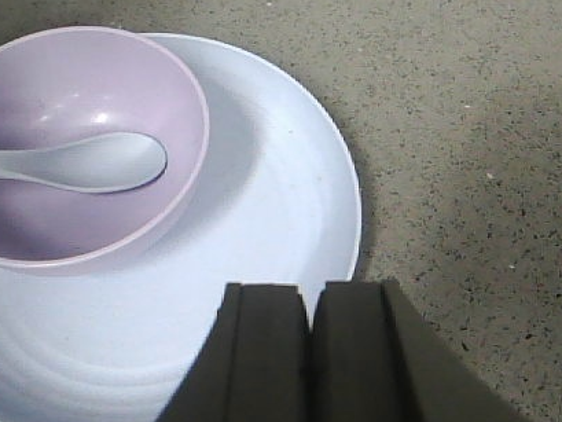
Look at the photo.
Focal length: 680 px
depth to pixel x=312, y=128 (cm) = 37.6
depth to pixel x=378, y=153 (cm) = 39.3
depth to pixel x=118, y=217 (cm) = 35.9
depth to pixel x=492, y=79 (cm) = 42.0
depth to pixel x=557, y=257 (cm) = 36.5
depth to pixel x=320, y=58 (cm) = 42.5
